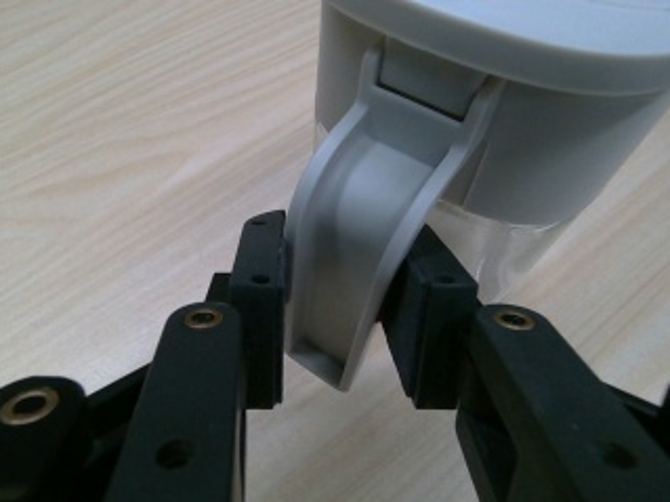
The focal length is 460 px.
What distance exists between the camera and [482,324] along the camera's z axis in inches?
2.96

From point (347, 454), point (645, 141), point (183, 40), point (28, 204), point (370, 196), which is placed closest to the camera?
point (370, 196)

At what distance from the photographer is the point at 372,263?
91mm

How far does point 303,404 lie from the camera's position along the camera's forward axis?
146 mm

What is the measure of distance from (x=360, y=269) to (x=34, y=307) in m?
0.131

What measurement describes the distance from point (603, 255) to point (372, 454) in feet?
0.393

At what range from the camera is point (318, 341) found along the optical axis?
0.362 feet

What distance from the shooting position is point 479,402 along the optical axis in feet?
0.255

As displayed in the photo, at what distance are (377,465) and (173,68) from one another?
20.7cm

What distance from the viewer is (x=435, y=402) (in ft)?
0.288

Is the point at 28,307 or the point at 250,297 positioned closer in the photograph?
the point at 250,297

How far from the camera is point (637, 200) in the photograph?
0.200 meters

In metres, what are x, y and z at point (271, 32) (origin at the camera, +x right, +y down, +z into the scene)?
(-0.035, -0.121, 0.250)

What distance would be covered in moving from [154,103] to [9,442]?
0.643ft

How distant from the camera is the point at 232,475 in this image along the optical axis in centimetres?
4.7

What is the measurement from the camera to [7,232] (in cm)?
17.2

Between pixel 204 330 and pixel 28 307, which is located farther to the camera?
pixel 28 307

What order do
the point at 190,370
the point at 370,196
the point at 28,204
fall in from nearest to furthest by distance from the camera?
the point at 190,370
the point at 370,196
the point at 28,204

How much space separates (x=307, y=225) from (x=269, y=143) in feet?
0.406

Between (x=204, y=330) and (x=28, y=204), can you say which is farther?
(x=28, y=204)

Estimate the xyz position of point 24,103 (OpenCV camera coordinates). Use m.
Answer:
(-0.151, -0.072, 0.211)

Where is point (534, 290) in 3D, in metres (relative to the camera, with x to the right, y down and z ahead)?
(0.073, 0.015, 0.174)

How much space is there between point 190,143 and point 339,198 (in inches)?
5.36
